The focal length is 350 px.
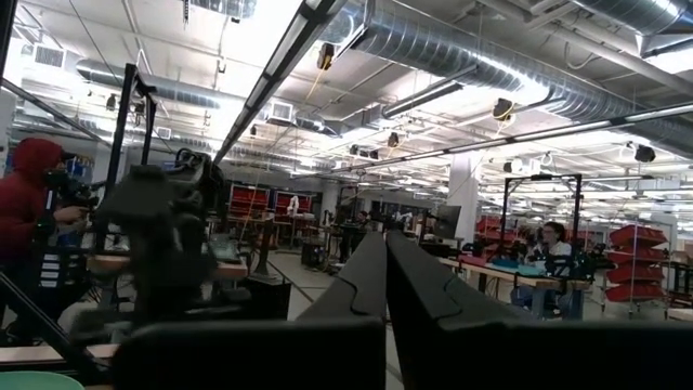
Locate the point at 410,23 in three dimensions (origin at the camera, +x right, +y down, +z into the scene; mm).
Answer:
(487, -1303, 2658)

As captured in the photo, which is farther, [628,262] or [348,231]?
[348,231]

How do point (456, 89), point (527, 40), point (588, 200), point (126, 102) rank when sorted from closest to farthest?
point (126, 102)
point (527, 40)
point (456, 89)
point (588, 200)

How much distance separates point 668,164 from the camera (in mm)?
4742

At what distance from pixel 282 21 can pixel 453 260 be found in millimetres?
2996

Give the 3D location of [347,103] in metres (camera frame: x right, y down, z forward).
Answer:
(0.005, -1.320, 5.076)

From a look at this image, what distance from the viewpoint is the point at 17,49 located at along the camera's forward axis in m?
4.024

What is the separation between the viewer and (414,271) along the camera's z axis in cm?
7.8

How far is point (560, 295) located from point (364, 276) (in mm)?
3794

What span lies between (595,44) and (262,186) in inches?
170.12

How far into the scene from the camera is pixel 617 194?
4.932 meters

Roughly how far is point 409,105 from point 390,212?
185.3cm

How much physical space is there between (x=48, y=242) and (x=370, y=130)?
4323mm

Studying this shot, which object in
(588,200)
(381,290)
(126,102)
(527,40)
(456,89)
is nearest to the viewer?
(381,290)

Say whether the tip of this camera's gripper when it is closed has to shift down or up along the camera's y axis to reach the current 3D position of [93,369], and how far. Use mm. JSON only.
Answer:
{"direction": "down", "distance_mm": 301}

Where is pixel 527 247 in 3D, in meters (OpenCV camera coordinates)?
(1.846, 0.534, 3.568)

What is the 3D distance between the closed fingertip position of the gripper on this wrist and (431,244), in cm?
432.3

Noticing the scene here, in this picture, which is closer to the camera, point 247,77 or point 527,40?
point 527,40

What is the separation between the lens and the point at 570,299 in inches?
124.88

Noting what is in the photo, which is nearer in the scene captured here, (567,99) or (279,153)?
(567,99)

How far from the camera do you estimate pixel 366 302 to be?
2.52 inches

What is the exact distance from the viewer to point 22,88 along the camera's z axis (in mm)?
4537

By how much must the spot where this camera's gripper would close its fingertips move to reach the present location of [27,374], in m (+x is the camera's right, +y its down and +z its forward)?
(-0.529, 0.273, 0.460)

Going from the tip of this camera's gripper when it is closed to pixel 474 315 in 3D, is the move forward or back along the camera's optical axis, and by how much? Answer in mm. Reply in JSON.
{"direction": "back", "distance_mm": 50}

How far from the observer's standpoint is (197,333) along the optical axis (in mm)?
35

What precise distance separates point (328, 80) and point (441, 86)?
4.692ft

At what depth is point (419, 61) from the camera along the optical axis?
9.511 ft
